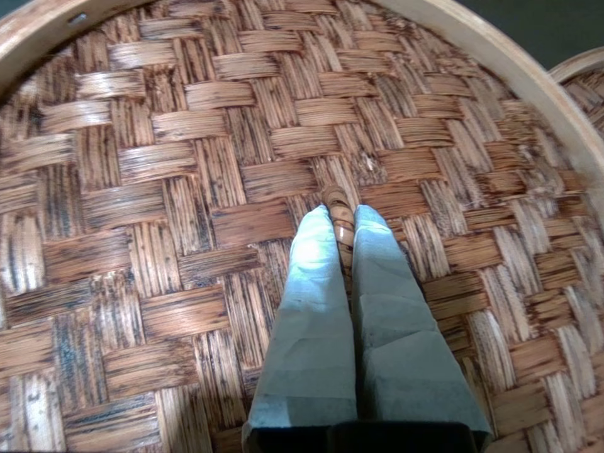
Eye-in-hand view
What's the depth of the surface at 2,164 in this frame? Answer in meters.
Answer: about 0.151m
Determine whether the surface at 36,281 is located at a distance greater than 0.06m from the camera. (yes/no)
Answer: yes
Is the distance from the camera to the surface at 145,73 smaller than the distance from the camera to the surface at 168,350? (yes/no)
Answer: no
